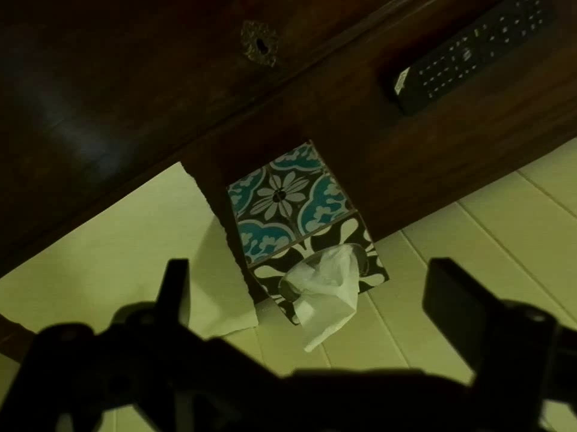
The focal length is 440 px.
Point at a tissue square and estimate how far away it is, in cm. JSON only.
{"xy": [299, 218], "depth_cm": 40.8}
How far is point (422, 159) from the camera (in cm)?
53.0
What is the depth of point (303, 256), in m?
0.405
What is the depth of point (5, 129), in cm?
51.4
